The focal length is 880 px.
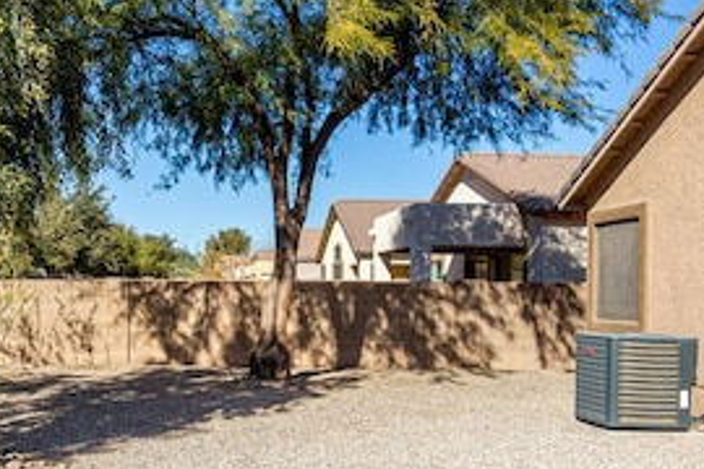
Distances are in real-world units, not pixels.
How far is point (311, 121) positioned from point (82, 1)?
193 inches

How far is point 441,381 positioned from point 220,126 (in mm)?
6010

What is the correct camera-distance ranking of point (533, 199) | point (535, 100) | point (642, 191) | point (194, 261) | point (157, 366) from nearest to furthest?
point (642, 191) → point (535, 100) → point (157, 366) → point (533, 199) → point (194, 261)

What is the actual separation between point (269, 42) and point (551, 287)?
907 cm

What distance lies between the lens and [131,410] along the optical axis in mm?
11534

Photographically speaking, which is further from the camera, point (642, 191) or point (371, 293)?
point (371, 293)

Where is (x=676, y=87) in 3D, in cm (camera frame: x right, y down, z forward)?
(377, -171, 1131)

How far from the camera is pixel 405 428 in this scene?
1056 cm

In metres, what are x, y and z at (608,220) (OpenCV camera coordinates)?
(3.41, -0.16, 12.67)

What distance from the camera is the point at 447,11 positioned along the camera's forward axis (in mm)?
13163

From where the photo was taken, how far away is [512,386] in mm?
15361

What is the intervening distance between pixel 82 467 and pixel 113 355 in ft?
34.7

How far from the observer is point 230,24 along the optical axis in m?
11.6

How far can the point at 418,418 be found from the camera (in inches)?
453

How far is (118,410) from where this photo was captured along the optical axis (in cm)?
1151

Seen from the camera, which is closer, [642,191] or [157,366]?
[642,191]

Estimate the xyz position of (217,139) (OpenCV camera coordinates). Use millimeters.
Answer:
(-2347, -1629, 15143)

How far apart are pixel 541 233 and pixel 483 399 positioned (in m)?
11.5

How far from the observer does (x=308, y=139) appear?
585 inches

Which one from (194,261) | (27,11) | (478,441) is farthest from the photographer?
(194,261)

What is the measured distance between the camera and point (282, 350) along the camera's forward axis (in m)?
15.2

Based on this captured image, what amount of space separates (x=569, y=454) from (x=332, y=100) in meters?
7.25

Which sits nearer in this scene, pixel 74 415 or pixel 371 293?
pixel 74 415
